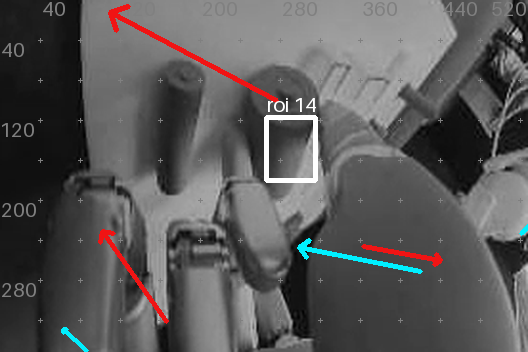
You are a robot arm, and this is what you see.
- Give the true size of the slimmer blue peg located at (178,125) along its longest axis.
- Approx. 0.048 m.
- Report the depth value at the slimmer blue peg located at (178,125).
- Approx. 0.082 m.
